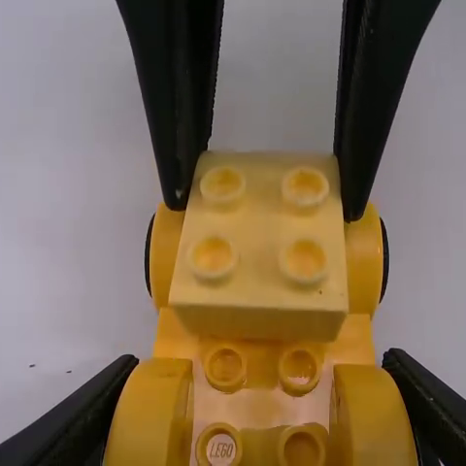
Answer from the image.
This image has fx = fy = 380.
Is the hollow yellow plastic block at pixel (255, 303) higher or lower than the gripper's aim point in the wrist camera, and by what distance? Round it.
3 centimetres up
In this picture, how far from the camera is the hollow yellow plastic block at pixel (255, 303)? Round it.
roughly 7 centimetres
